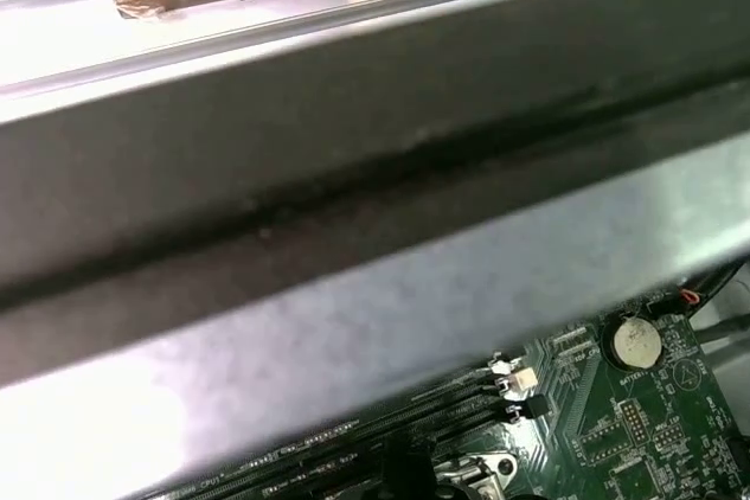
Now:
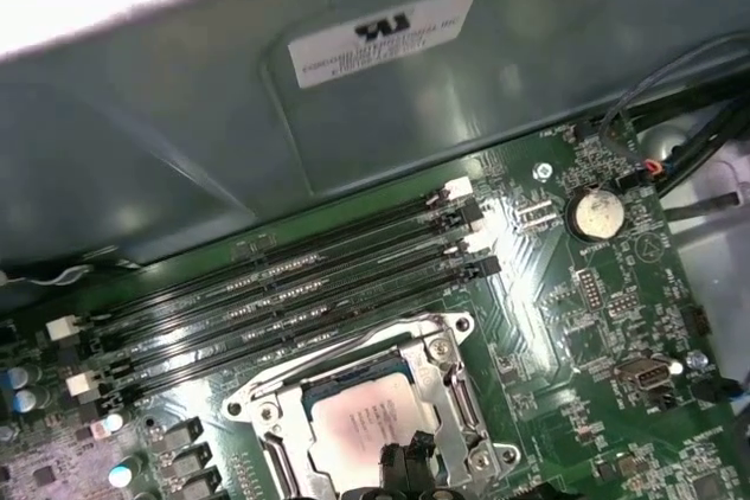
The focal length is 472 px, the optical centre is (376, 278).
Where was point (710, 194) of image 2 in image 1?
[731, 315]
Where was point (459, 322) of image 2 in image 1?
[501, 464]
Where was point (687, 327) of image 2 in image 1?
[736, 460]
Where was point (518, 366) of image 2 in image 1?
out of view
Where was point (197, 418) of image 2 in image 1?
out of view
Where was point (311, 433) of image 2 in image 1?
out of view
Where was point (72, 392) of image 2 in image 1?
out of view
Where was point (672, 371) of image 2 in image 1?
out of view
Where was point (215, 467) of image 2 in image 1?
out of view
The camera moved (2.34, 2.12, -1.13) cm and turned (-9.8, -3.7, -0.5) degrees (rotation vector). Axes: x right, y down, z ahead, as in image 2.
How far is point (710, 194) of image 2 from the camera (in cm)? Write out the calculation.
Match in image 1: (731, 315)
Lens distortion: small
With the camera's turn undone = (731, 315) rotated by (9.8, 3.7, 0.5) degrees = (781, 237)
Parallax in x = 781 − 710 = 71 px
Pixels from centre = 781 − 376 = 405 px
Depth = (focal length × move right − pixels from centre × move ahead) / parallax = (472 × 2.34 − 405 × (-1.13)) / 71 = (1104.48 − (-457.65)) / 71 = 1562.13 / 71 = 22.0 cm
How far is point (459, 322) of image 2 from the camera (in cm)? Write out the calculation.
Match in image 1: (501, 464)
Lens distortion: small
With the camera's turn undone = (501, 464) rotated by (9.8, 3.7, 0.5) degrees = (526, 379)
Parallax in x = 526 − 459 = 67 px
Pixels from centre = 526 − 376 = 150 px
Depth = (focal length × move right − pixels from centre × move ahead) / parallax = (472 × 2.34 − 150 × (-1.13)) / 67 = (1104.48 − (-169.5)) / 67 = 1273.98 / 67 = 19.0 cm
